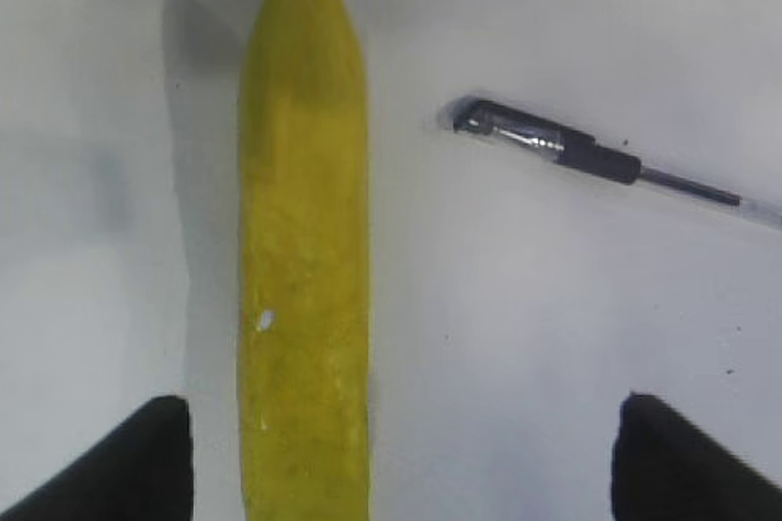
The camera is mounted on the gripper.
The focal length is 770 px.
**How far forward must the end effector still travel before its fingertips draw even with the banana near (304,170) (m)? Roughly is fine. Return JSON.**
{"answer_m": 0.10}

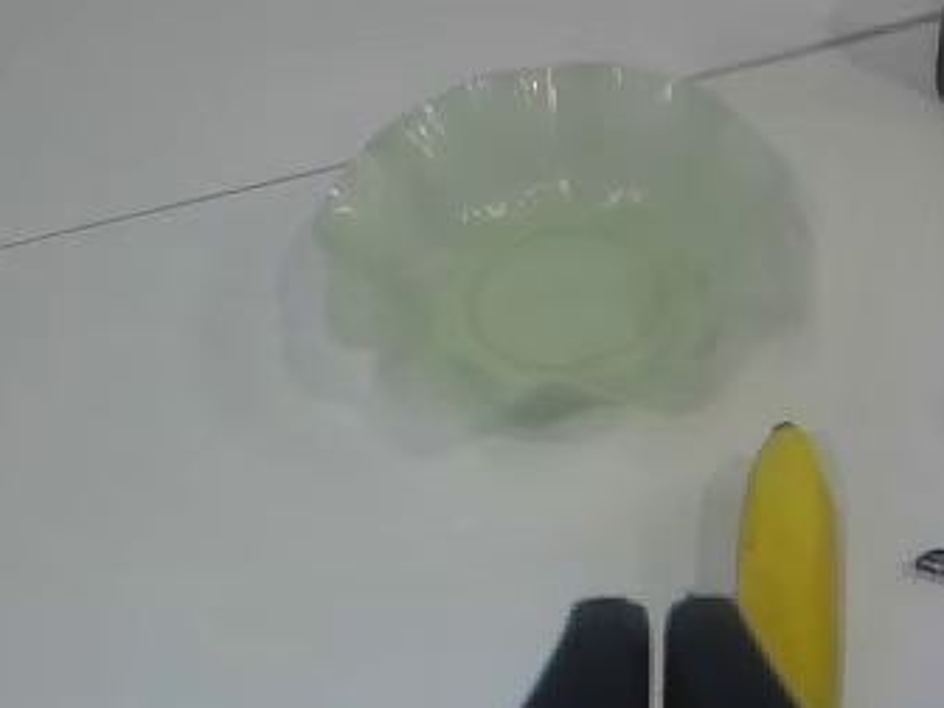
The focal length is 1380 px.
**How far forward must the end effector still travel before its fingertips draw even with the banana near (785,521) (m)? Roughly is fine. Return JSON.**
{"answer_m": 0.37}

